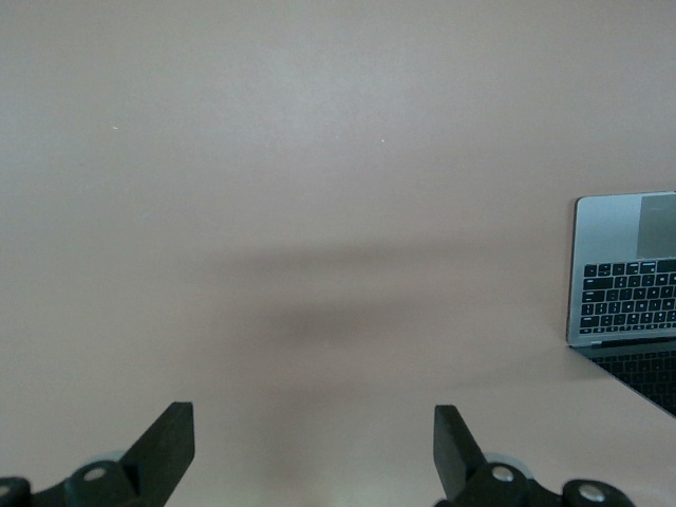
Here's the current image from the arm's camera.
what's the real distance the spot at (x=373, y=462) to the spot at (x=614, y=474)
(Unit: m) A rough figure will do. About 0.37 m apart.
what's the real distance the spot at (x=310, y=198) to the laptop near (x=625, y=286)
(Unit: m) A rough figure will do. About 0.44 m apart.
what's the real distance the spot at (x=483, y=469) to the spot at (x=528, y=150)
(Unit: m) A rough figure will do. About 0.49 m apart.
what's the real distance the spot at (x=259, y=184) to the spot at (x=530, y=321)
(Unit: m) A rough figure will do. About 0.41 m apart.
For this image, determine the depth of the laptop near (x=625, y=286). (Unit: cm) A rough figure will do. That's 55 cm.
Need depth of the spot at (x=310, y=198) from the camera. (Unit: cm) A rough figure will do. Looks like 52 cm.
